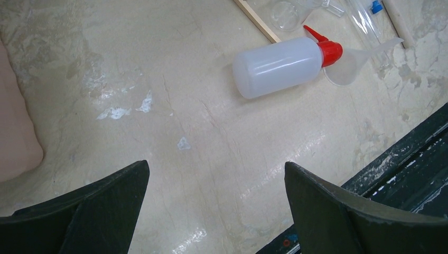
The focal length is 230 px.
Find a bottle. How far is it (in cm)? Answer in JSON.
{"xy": [272, 67], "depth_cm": 27.0}
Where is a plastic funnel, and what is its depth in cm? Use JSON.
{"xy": [343, 71], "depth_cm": 34.9}
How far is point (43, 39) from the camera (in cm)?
27.4
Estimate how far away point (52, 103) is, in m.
0.27
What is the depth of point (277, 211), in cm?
32.0
